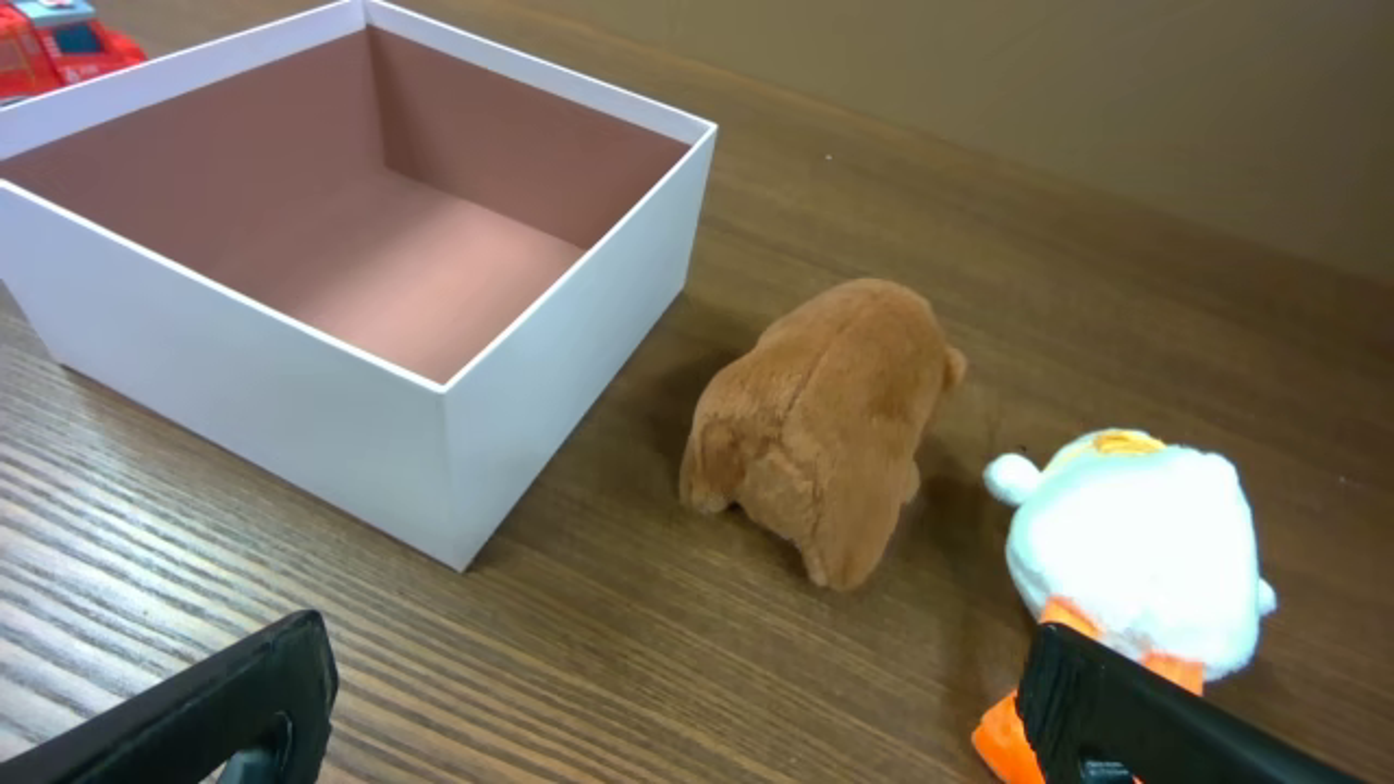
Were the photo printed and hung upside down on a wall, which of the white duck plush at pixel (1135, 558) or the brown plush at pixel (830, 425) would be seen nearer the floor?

the brown plush

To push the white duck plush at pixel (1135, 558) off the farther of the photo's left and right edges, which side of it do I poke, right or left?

right

